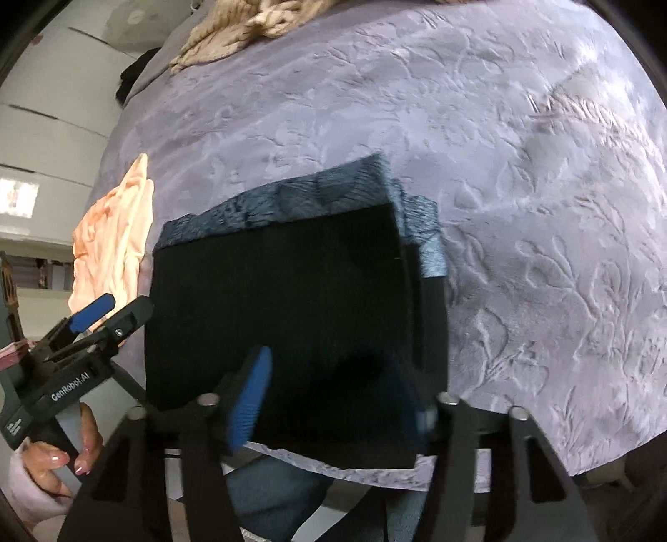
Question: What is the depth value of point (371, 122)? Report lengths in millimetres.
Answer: 198 millimetres.

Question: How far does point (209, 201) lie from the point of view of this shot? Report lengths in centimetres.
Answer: 26.3 centimetres.

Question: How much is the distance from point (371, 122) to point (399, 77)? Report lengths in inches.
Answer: 2.5 inches.

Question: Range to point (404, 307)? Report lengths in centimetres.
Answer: 13.3 centimetres.

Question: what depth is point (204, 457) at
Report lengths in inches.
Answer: 1.9 inches.

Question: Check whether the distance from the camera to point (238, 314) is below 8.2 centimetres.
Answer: No.

